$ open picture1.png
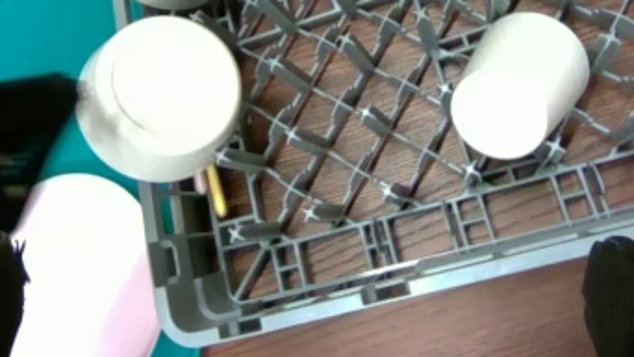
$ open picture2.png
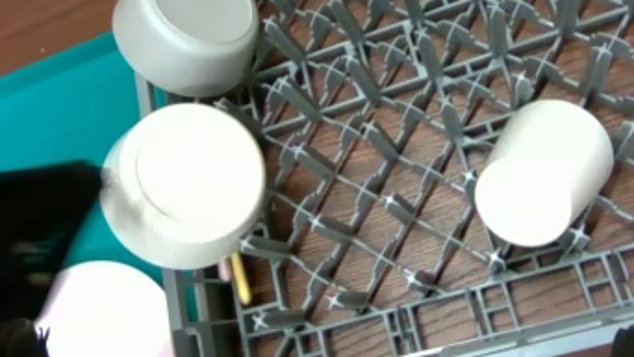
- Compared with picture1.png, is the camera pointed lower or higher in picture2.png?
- higher
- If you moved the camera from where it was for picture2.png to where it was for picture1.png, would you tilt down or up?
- down
